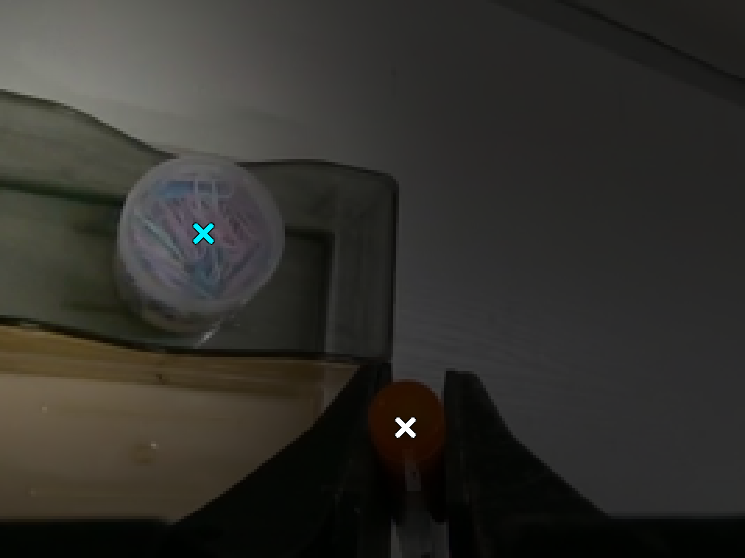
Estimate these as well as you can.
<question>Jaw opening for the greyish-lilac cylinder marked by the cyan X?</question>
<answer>7cm</answer>
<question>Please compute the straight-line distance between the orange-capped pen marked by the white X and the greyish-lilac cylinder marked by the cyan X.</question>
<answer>21cm</answer>
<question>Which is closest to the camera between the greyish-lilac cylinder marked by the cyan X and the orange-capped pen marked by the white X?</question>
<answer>the orange-capped pen</answer>
